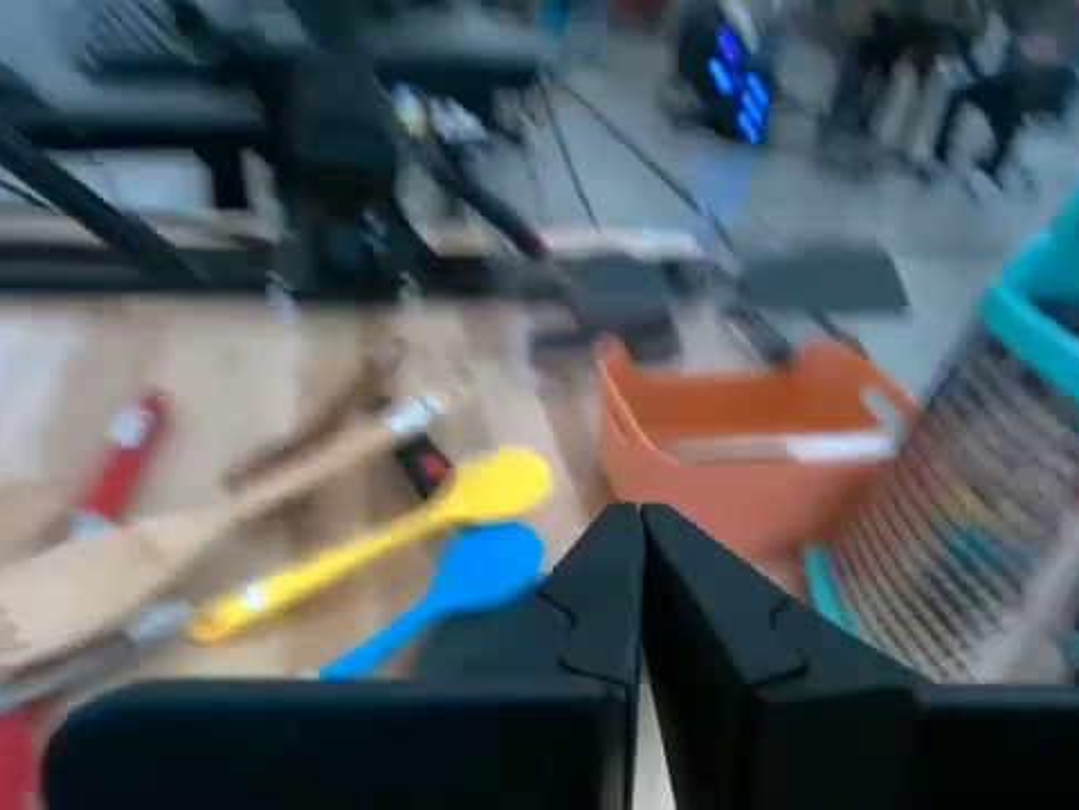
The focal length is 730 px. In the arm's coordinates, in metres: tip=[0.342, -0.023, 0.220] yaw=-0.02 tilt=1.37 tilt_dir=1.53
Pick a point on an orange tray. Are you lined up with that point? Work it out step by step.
Orange tray: at (767, 505)
Spot straight below the gripper: below the image
Error right in the image ~ 0.125 m
Error up in the image ~ 0.241 m
Image right, in the arm's axes = (cos(yaw), sin(yaw)) = (cos(-0.02), sin(-0.02)) = (1.000, -0.020)
Image up, in the arm's axes = (-sin(yaw), cos(yaw)) = (0.020, 1.000)
Move = error right * image right + error up * image up = 0.125 * (1.000, -0.020) + 0.241 * (0.020, 1.000) = (0.130, 0.238) m
New position = tip + move = (0.342, -0.023) + (0.130, 0.238) = (0.472, 0.215) m
Distance to move = sqrt(0.130**2 + 0.238**2) = 0.271 m
Lined up (within 0.02 m)? 0.271 >= 0.02, so no
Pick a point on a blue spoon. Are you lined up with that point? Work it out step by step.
Blue spoon: at (488, 570)
Spot straight below the gripper: below the image
Error right in the image ~ -0.026 m
Error up in the image ~ 0.198 m
Image right, in the arm's axes = (cos(yaw), sin(yaw)) = (cos(-0.02), sin(-0.02)) = (1.000, -0.020)
Image up, in the arm's axes = (-sin(yaw), cos(yaw)) = (0.020, 1.000)
Move = error right * image right + error up * image up = -0.026 * (1.000, -0.020) + 0.198 * (0.020, 1.000) = (-0.022, 0.199) m
New position = tip + move = (0.342, -0.023) + (-0.022, 0.199) = (0.320, 0.176) m
Distance to move = sqrt((-0.022)**2 + 0.199**2) = 0.200 m
Lined up (within 0.02 m)? 0.200 >= 0.02, so no
